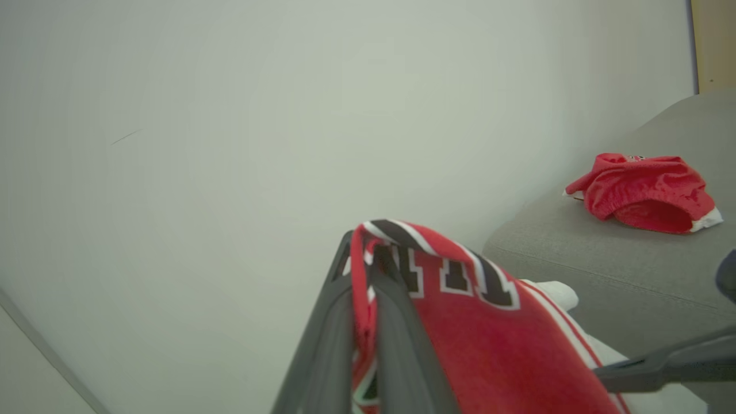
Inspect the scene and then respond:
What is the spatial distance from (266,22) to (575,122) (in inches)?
44.08

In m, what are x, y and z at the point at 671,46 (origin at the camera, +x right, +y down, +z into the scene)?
(1.480, -0.848, 1.245)

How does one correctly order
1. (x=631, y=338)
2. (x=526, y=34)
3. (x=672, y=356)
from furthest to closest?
(x=526, y=34) > (x=631, y=338) > (x=672, y=356)

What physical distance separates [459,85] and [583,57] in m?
0.609

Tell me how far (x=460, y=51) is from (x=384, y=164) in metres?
0.417

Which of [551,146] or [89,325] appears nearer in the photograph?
[89,325]

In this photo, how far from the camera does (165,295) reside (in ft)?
2.103

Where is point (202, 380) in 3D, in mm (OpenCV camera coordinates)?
(-420, 407, 688)

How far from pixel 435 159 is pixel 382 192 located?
0.201 m

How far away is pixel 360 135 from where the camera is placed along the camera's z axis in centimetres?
75.6

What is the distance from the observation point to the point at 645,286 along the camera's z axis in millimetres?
384

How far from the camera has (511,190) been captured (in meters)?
0.976

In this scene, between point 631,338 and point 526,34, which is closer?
point 631,338

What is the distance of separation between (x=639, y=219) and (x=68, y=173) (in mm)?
1080

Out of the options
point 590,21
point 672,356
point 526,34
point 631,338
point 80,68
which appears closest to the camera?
point 672,356

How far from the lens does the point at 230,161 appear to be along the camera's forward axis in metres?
0.657

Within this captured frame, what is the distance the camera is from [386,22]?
0.733m

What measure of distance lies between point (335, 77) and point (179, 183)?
0.456 meters

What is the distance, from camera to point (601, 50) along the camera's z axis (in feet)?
3.441

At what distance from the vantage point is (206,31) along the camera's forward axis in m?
0.606

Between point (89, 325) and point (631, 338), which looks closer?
point (631, 338)

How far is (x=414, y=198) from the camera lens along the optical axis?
2.762 feet

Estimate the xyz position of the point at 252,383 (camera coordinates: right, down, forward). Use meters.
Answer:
(-0.310, 0.440, 0.737)
